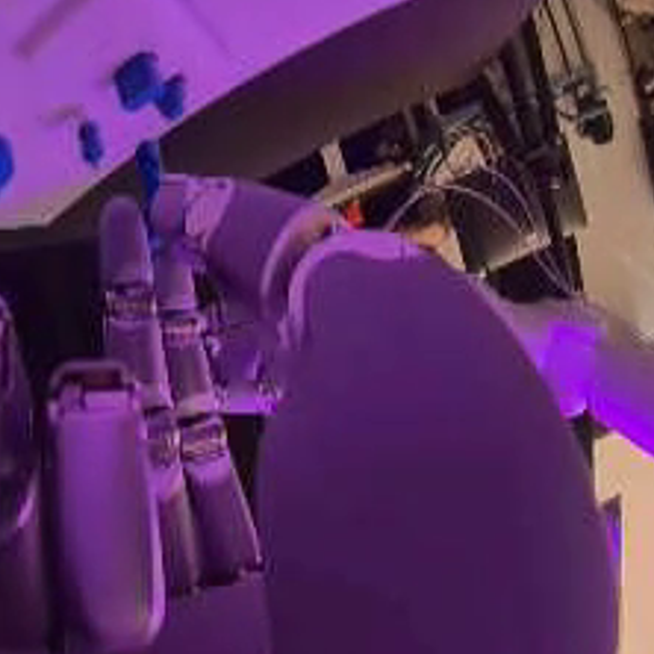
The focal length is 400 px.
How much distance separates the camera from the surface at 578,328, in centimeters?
Roughly 46.5 centimeters from the viewpoint.

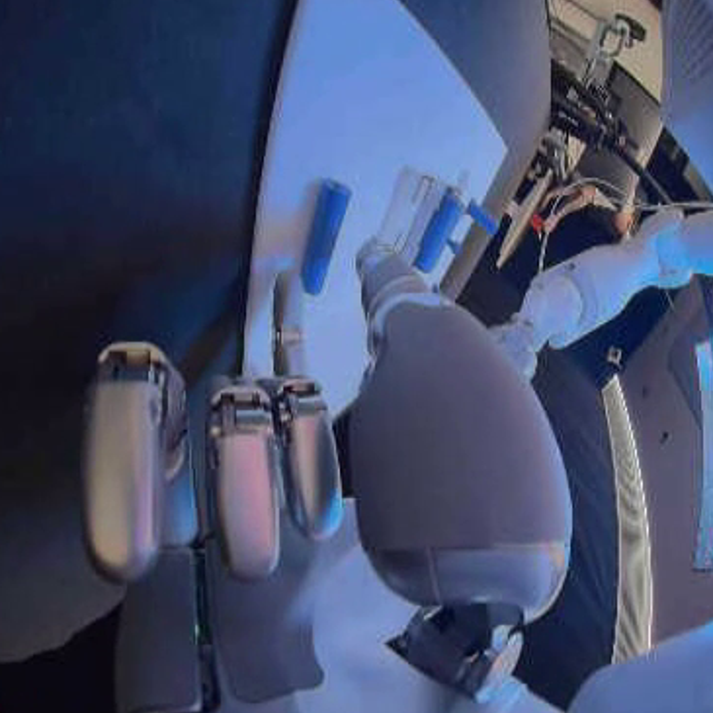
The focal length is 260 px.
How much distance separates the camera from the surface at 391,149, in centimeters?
Roughly 14.1 centimeters from the viewpoint.

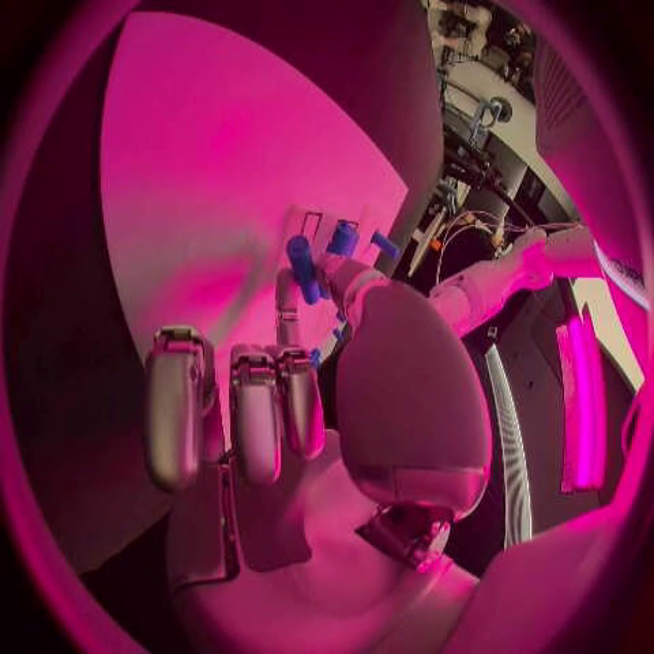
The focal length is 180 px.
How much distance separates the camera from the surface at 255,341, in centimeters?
Roughly 17.4 centimeters from the viewpoint.

